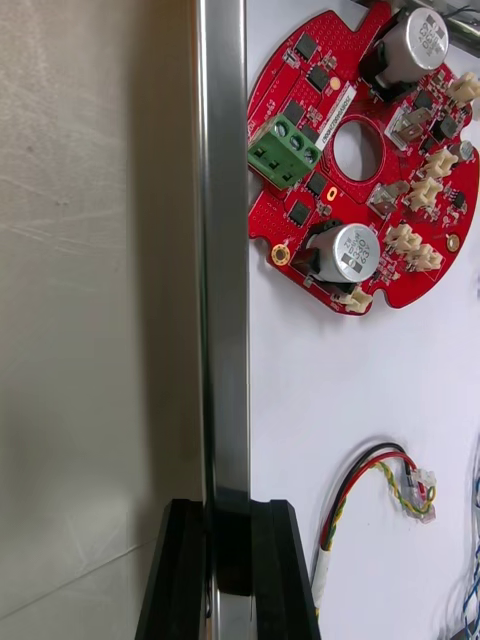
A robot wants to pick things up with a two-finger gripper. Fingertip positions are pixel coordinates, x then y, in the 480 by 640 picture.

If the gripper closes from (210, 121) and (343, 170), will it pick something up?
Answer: Yes

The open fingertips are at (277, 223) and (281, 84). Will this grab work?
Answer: No

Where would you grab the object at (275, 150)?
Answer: [[248, 199], [310, 108]]

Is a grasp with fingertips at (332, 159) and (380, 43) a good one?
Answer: No

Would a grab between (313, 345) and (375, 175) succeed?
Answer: Yes

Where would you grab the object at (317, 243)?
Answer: [[313, 313], [359, 197]]

